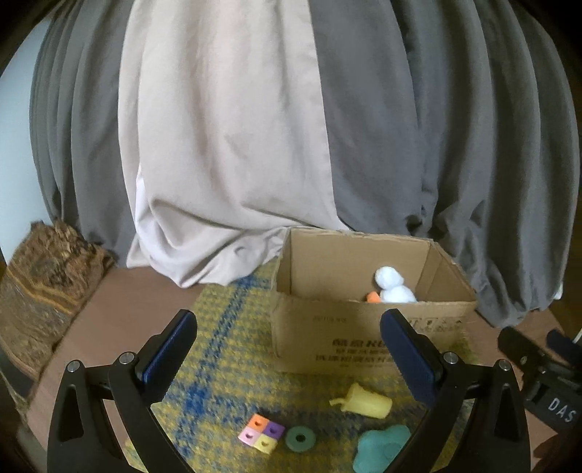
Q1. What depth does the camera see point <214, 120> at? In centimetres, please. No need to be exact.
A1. The camera sees point <214, 120> at a depth of 34 centimetres.

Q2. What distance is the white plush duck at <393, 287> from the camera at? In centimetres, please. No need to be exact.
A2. The white plush duck at <393, 287> has a depth from the camera of 31 centimetres.

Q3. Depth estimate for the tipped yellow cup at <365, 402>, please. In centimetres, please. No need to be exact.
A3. Looking through the camera, the tipped yellow cup at <365, 402> is about 20 centimetres away.

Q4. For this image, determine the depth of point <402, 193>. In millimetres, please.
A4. From the viewpoint of this photo, point <402, 193> is 372 millimetres away.

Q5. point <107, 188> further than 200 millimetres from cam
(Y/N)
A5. Y

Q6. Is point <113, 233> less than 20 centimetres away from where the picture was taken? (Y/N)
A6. N

